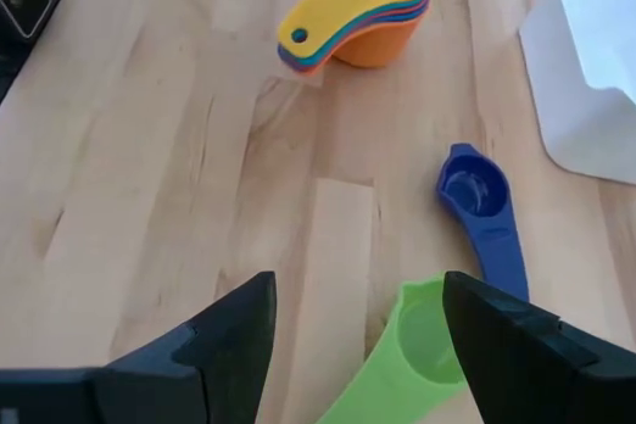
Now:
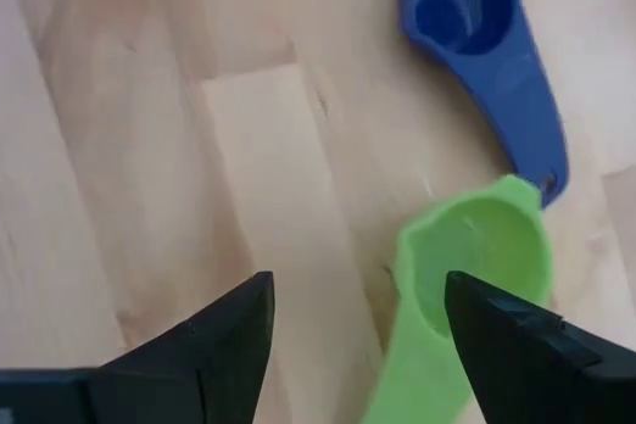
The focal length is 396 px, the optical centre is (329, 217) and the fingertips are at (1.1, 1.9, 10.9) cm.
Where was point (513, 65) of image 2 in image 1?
[500, 229]
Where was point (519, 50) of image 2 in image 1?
[506, 222]
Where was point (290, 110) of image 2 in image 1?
[359, 210]
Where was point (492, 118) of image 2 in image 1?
[479, 255]
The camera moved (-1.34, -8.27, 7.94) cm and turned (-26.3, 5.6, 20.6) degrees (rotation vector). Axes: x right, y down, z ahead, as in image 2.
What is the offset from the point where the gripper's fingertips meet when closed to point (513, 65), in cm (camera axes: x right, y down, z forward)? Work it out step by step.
Match in image 1: (500, 229)
Lens distortion: small
Without the rotation = (500, 229) rotated by (26.3, -5.6, -20.6) degrees = (433, -20)
Parallax in y = -20 - 65 = -85 px
Pixels from centre = -20 - 217 = -237 px
Depth = (focal length * move down - pixels from centre * move ahead) / parallax = (396 * (-8.27) - (-237) * 7.94) / (-85) = (-3274.92 - (-1881.78)) / (-85) = -1393.14 / (-85) = 16.4 cm
Right of the camera = (x - centre x) * depth / focal length = (513 - 329) * 16.4 / 396 = 7.6 cm
Down from the camera = (y - centre y) * depth / focal length = (65 - 217) * 16.4 / 396 = -6.3 cm
Offset = (right, down, depth) - fingertips = (7.6, -6.3, 16.4) - (1.1, 1.9, 10.9) = (6.5, -8.2, 5.5) cm
Between the fingers? no
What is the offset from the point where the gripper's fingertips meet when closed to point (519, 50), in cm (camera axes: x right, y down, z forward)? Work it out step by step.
Match in image 1: (506, 222)
Lens distortion: small
Without the rotation = (506, 222) rotated by (26.3, -5.6, -20.6) degrees = (438, -31)
Parallax in x = 438 - 519 = -81 px
Pixels from centre = 438 - 329 = 109 px
Depth = (focal length * move right - pixels from centre * move ahead) / parallax = (396 * (-1.34) - 109 * 7.94) / (-81) = (-530.64 - 865.46) / (-81) = -1396.1 / (-81) = 17.2 cm
Right of the camera = (x - centre x) * depth / focal length = (519 - 329) * 17.2 / 396 = 8.3 cm
Down from the camera = (y - centre y) * depth / focal length = (50 - 217) * 17.2 / 396 = -7.3 cm
Offset = (right, down, depth) - fingertips = (8.3, -7.3, 17.2) - (1.1, 1.9, 10.9) = (7.2, -9.2, 6.3) cm
Between the fingers? no
